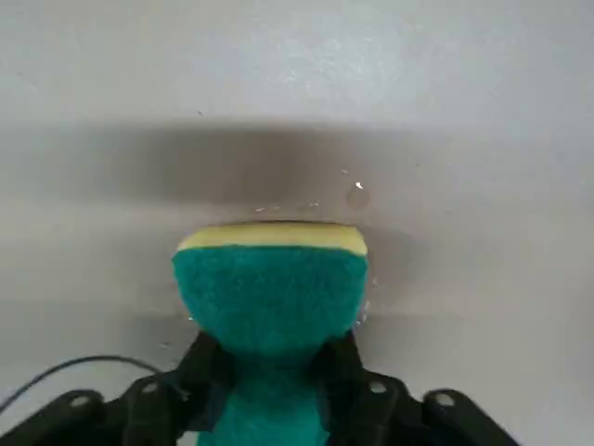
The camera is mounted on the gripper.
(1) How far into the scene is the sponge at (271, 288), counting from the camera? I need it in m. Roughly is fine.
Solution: Looks like 0.12 metres.
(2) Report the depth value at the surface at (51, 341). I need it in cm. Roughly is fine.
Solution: It's roughly 17 centimetres from the lens.
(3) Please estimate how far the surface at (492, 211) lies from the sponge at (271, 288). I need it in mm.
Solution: I'd say 98 millimetres.
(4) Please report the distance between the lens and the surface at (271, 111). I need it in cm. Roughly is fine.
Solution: Roughly 14 centimetres from the viewpoint.
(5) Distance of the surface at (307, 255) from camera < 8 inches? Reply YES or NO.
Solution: YES
